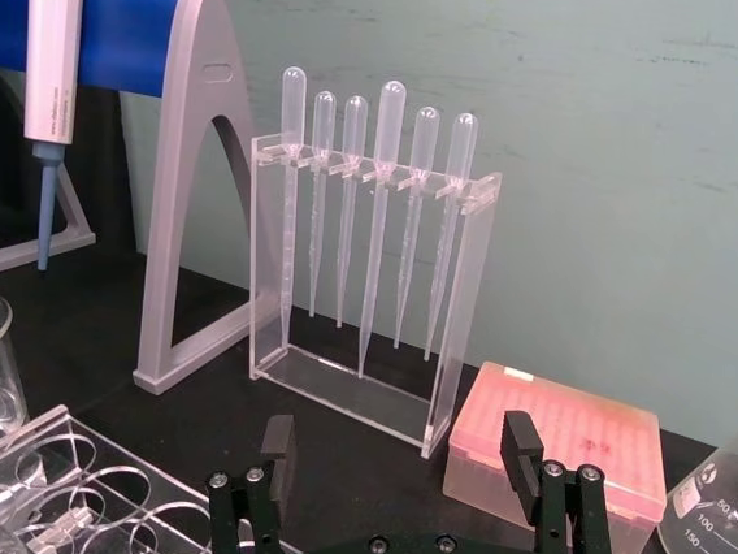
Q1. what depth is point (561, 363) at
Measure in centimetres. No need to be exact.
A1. Looks like 74 centimetres.

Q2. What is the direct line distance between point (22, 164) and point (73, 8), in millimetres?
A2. It comes to 602 millimetres.

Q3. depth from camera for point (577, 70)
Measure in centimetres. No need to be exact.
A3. Maybe 59 centimetres.

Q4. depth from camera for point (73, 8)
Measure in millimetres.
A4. 344 millimetres or so.

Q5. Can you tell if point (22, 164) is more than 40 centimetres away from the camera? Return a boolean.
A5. true

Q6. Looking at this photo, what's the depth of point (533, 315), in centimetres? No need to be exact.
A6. About 73 centimetres.

